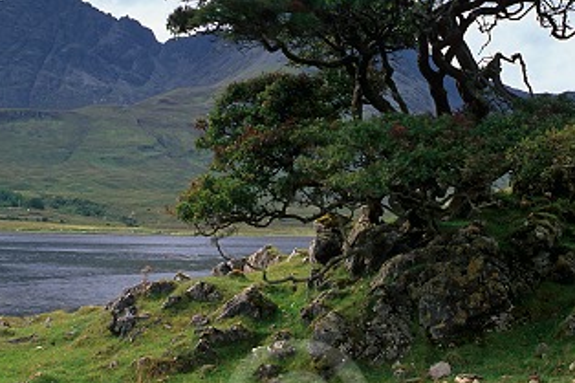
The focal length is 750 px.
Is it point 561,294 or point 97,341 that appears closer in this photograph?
point 561,294

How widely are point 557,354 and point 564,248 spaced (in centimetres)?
644

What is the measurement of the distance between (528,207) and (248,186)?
43.4ft

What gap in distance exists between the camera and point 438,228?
104 feet

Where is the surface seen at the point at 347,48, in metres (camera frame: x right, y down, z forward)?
(3.06, -7.35, 37.96)

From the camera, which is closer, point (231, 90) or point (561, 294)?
point (561, 294)

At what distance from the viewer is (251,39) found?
33.3 meters

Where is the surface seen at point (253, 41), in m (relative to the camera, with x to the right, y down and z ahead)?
(-1.54, -6.85, 33.77)

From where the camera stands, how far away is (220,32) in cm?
3346

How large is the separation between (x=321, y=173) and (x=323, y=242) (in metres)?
10.00

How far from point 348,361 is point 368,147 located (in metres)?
8.10

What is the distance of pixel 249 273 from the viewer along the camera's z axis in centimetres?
4546

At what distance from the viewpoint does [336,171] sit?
28.4 m

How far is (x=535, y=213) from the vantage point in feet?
108

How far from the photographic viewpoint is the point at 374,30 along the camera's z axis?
109ft

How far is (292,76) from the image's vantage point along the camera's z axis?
121ft

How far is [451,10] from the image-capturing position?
32186 millimetres

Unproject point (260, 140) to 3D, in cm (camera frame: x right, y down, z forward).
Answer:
(-112, -219, 3169)

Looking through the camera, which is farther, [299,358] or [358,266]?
[358,266]

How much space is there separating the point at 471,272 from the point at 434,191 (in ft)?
11.8

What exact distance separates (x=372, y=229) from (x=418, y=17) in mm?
9973
